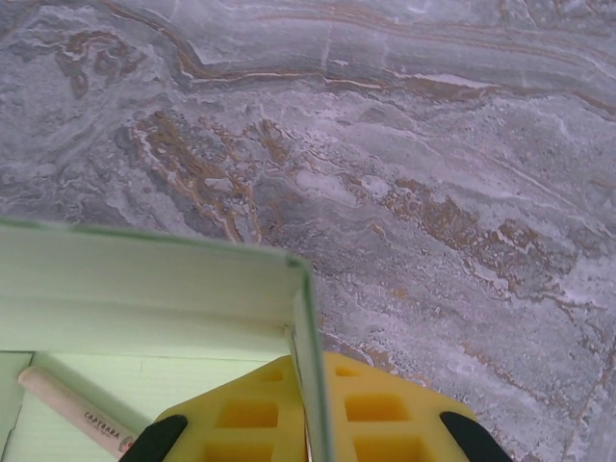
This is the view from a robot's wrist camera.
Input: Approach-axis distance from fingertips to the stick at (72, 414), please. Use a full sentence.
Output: The stick at (72, 414) lies ahead of the gripper tips, along the gripper axis, by 5.6 cm.
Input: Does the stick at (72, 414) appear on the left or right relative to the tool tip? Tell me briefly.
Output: Measured against the claw, the stick at (72, 414) lies left.
